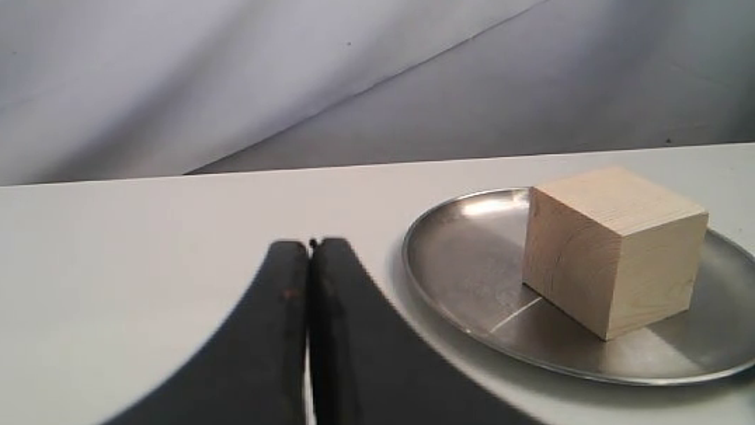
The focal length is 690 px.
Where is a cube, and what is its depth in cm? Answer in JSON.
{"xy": [613, 246], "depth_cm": 33.6}
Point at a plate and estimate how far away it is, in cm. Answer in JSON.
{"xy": [460, 264], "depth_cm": 42.3}
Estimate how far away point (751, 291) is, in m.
0.377
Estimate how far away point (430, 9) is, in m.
0.705
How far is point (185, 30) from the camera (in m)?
0.672
